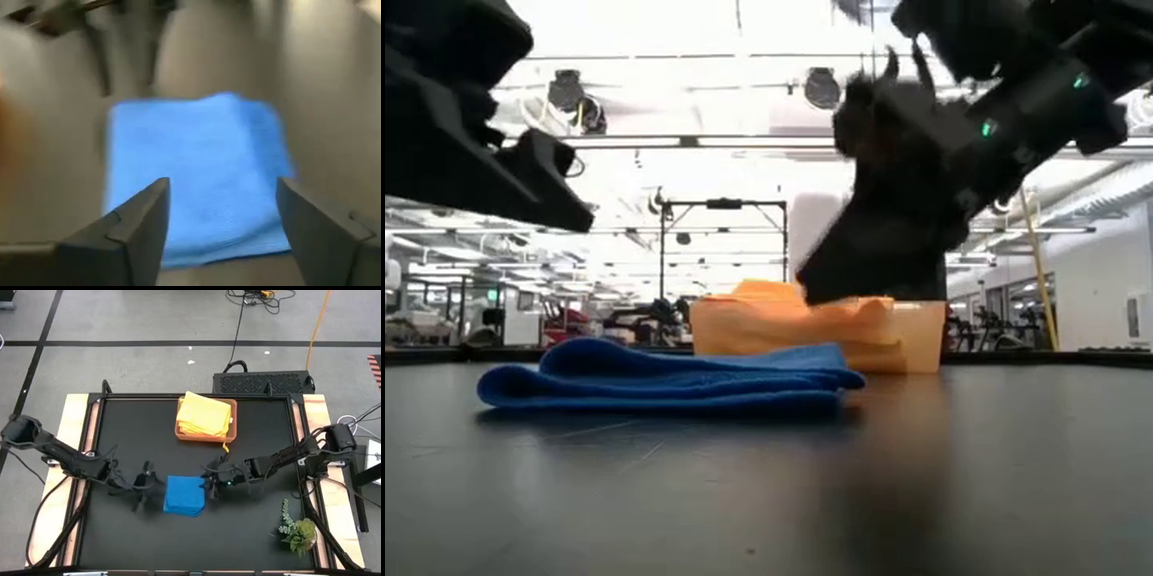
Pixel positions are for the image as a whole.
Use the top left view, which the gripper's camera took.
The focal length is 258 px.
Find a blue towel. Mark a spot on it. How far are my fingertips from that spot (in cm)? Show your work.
Where the fingertips would meet: pixel (225, 190), depth ≈ 11.0 cm
Blue towel: pixel (198, 172), depth ≈ 22.4 cm
Ahead = object depth − fingertip depth = 22.4 − 11.0 = 11.4 cm
Right of the fingertips ≈ -1.2 cm
Down from the fingertips ≈ 0.4 cm
Total distance = √(ahead² + right² + down²) = √(11.4² + (-1.2)² + 0.4²) = 11.5 cm
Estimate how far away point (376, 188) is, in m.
0.197
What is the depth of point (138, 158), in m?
0.239
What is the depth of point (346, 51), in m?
0.307
